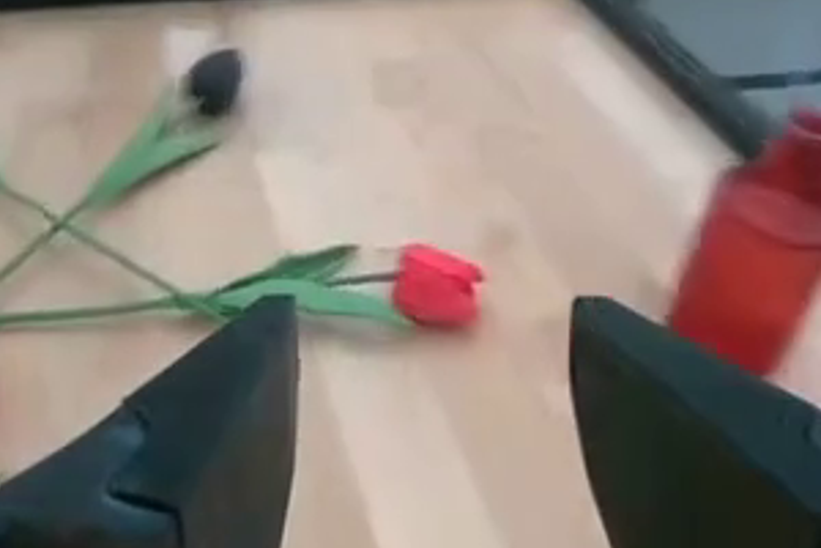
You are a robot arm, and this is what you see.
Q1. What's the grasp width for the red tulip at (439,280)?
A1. Roughly 0.038 metres.

